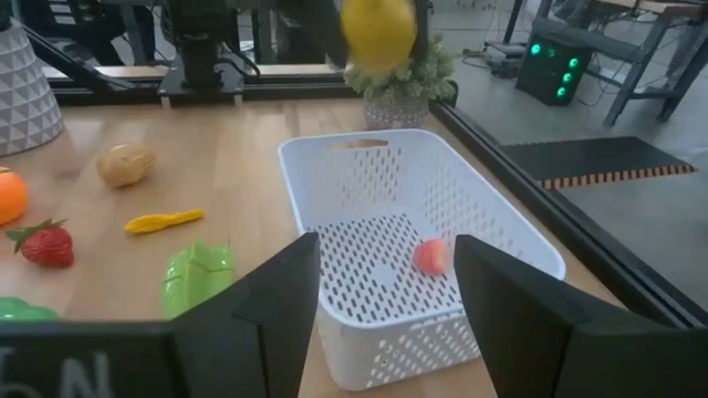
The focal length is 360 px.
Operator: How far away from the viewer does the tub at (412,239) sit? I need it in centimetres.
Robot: 34.5 centimetres
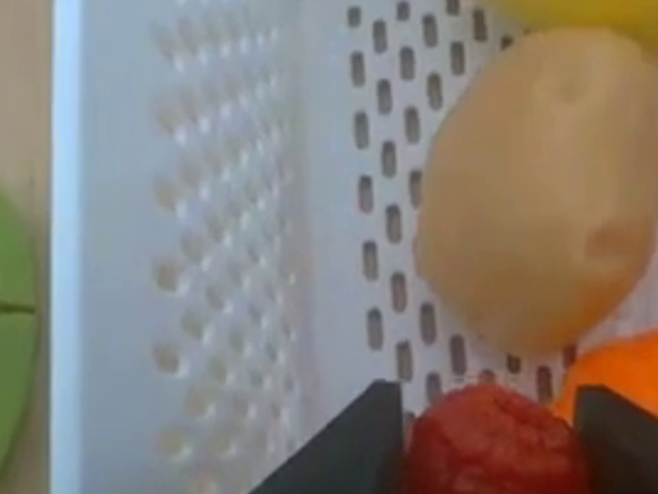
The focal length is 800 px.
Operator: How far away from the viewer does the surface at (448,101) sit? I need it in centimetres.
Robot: 17.6 centimetres
